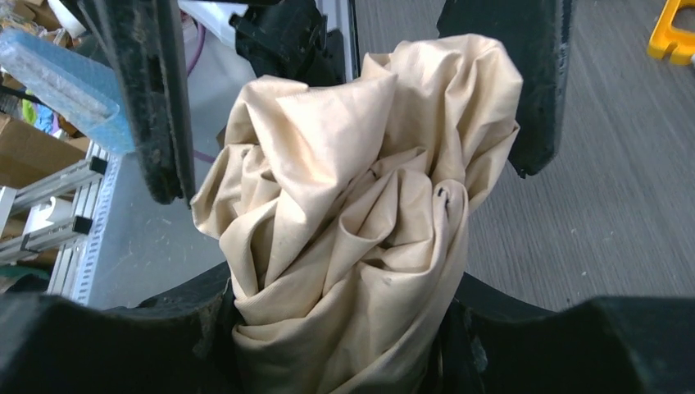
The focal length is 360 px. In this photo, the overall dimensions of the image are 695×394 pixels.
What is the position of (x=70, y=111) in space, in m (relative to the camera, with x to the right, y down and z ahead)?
(-0.428, -0.133, 0.539)

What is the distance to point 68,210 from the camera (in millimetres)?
663

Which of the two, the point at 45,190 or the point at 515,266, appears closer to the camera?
the point at 515,266

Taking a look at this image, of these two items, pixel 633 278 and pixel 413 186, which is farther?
pixel 633 278

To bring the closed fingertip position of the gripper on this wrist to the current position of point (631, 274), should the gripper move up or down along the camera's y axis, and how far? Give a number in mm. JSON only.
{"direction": "down", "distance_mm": 40}

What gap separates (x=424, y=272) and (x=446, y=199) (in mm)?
13

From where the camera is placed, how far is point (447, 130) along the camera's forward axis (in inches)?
2.54

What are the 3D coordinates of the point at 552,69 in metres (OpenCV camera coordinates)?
(0.053, -0.033, 0.091)

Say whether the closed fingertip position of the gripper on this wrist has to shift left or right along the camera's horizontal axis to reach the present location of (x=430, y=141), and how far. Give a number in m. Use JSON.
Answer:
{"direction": "right", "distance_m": 0.018}

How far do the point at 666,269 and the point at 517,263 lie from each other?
97 mm

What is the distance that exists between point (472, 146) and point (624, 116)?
32.0 centimetres

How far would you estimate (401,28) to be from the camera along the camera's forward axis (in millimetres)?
448

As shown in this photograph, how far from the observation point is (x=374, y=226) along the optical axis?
6.3 cm

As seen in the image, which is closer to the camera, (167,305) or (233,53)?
(167,305)

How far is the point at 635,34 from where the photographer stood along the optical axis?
317 mm

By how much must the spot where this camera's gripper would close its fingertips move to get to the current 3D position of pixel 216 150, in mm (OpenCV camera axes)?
(-194, -88, 377)

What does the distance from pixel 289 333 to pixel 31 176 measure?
45.11 inches

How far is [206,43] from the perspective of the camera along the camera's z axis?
25.74 inches

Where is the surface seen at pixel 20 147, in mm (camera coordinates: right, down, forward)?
(-821, -127, 877)

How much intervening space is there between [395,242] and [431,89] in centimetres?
2.8

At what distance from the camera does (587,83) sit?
0.32 metres

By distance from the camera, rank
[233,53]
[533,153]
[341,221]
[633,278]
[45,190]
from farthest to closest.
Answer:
[45,190] → [233,53] → [633,278] → [533,153] → [341,221]

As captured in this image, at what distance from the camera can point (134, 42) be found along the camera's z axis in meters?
0.06

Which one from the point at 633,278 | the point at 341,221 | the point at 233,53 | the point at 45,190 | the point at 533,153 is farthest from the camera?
the point at 45,190

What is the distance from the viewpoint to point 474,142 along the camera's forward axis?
0.214ft

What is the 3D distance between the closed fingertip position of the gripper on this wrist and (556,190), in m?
0.24

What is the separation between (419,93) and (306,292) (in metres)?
0.04
